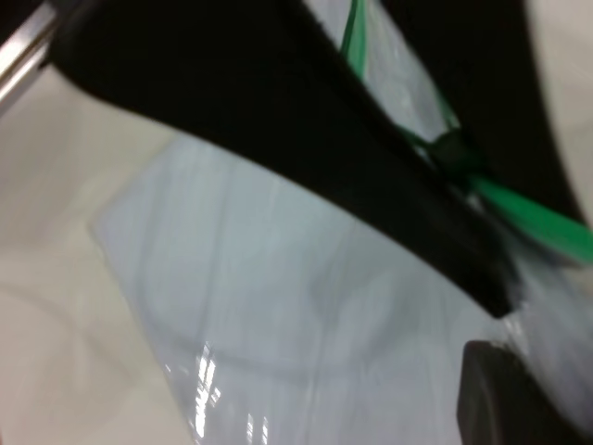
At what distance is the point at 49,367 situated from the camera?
0.345m

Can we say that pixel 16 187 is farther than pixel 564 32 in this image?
Yes

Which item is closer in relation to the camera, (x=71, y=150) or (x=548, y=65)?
(x=548, y=65)

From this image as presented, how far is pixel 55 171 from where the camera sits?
391mm

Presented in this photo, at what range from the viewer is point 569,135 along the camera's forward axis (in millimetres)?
251

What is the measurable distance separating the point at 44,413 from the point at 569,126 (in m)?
0.323

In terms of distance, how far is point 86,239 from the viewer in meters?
0.363

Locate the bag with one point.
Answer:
(279, 269)

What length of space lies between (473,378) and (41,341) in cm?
31.4

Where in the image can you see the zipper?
[542, 222]

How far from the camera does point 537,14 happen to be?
0.274m

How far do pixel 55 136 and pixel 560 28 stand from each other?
0.323m

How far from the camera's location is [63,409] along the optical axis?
0.332 meters

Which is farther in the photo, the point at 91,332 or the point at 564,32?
the point at 91,332

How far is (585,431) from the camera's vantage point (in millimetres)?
106

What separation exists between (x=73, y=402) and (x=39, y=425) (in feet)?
0.092

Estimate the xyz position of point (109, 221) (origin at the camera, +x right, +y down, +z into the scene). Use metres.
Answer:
(-0.116, -0.004, 0.361)

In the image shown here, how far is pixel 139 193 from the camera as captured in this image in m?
0.358

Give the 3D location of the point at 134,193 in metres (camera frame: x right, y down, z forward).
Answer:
(-0.100, -0.022, 0.359)
